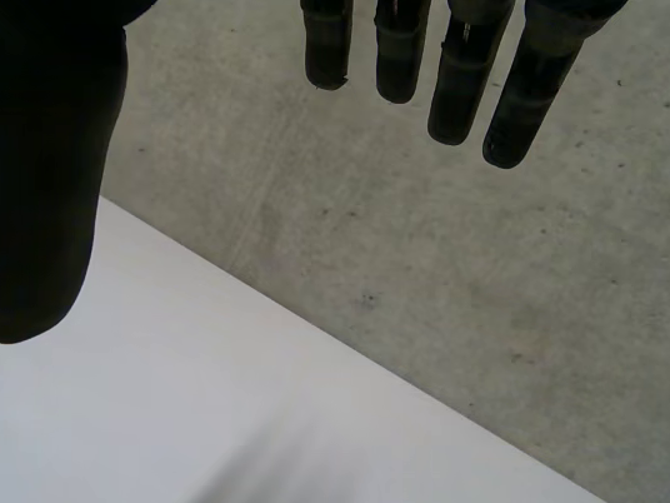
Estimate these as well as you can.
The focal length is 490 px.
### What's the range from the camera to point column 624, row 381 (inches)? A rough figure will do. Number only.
24

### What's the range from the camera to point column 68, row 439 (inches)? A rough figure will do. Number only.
13

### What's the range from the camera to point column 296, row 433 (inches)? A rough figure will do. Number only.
18

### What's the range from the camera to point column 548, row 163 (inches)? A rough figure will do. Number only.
24

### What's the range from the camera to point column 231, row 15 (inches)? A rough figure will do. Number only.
27

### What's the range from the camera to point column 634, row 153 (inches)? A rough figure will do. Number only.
23

